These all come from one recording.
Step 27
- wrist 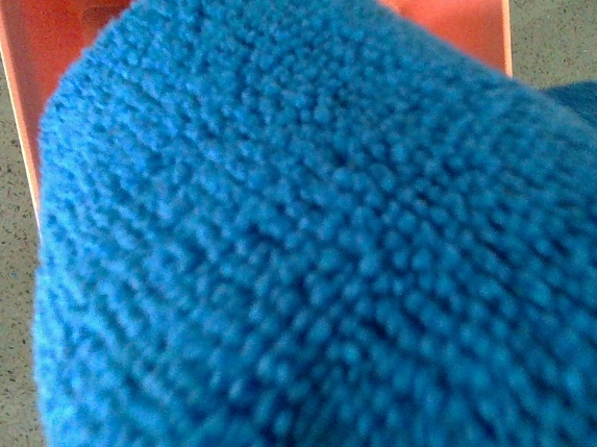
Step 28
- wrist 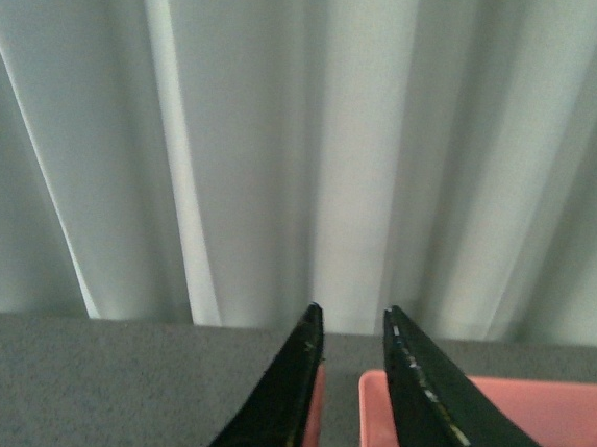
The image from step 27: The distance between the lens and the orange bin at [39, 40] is 20 centimetres.
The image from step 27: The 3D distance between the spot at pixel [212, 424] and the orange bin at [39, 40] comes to 20 centimetres.
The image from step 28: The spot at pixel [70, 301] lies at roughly 58 centimetres from the camera.
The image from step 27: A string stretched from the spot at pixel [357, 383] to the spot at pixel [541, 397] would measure 3 centimetres.
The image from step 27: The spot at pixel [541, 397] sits 6 centimetres from the camera.
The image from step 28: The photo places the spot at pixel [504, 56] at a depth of 35 centimetres.
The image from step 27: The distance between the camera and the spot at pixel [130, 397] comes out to 8 centimetres.
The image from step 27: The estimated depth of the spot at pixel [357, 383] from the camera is 7 centimetres.
